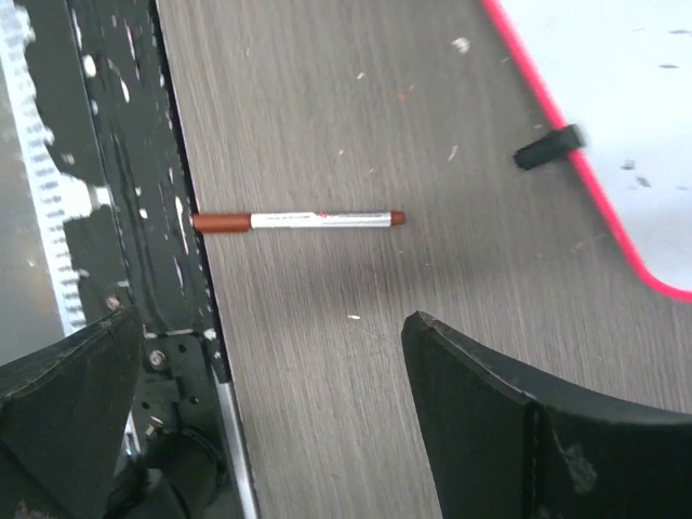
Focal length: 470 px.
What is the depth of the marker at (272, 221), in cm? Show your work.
Physical size ≈ 14.3 cm
Opposite edges: (194, 223), (404, 220)
Size in the image = √((404 - 194)² + (223 - 220)²) = 210 px
Depth = focal length × physical size / size in the image = 470 × 14.3 / 210 = 32.0 cm
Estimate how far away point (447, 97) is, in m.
0.291
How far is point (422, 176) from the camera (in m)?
0.300
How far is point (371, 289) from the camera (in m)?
0.316
